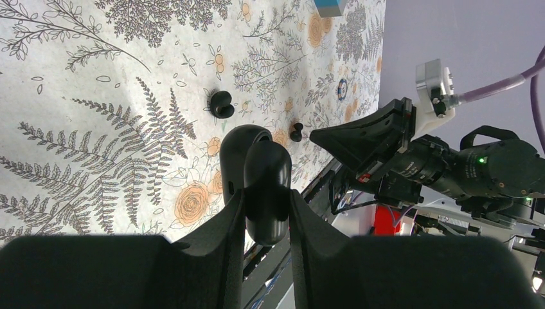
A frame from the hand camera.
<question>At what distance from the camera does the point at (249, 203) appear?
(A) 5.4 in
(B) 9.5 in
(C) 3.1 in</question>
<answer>A</answer>
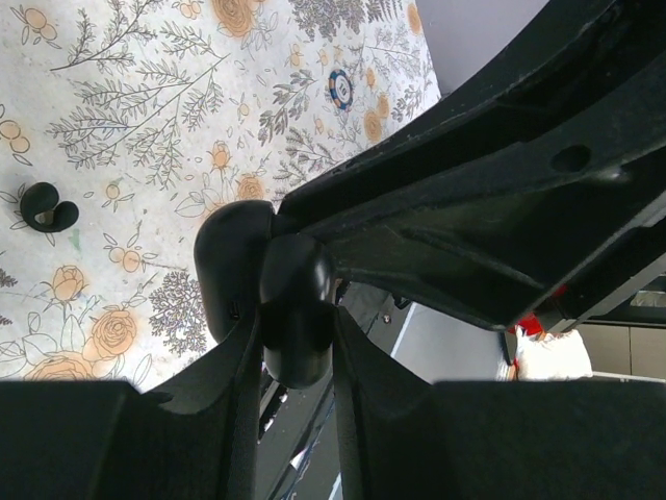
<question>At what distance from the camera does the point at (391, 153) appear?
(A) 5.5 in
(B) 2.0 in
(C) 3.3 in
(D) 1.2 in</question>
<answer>A</answer>
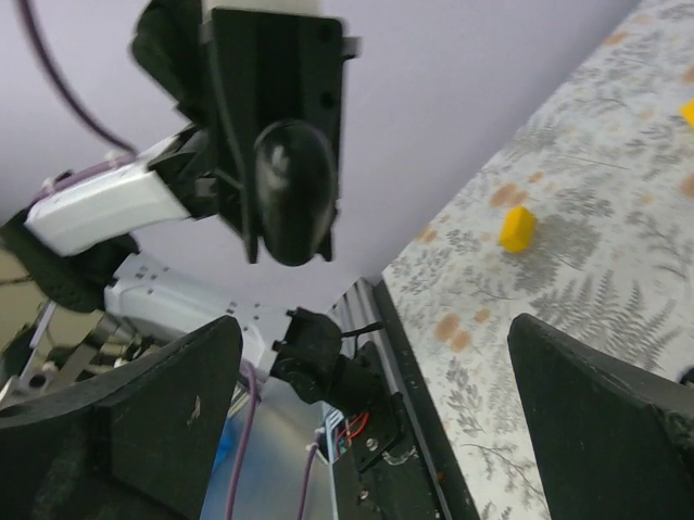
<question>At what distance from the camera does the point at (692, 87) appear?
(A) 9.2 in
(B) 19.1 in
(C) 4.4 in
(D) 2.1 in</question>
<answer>B</answer>
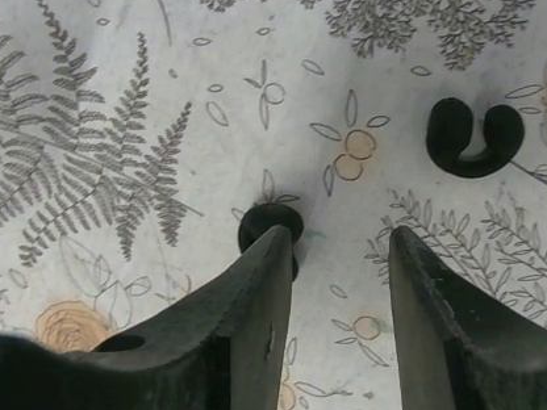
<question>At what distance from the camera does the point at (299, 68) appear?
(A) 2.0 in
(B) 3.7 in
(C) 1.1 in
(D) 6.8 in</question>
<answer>D</answer>
